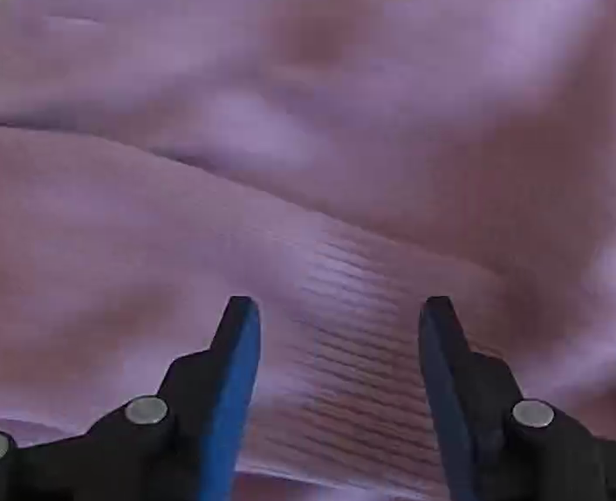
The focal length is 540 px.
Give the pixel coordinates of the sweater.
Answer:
(343, 52)

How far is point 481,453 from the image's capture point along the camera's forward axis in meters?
0.07

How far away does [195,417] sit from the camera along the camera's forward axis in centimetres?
8.3

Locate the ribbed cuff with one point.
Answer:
(343, 367)

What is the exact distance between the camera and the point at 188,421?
0.08m

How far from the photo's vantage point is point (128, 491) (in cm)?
6.6

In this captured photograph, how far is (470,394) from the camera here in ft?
0.28

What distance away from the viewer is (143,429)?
78 mm

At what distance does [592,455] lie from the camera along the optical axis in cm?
6.6
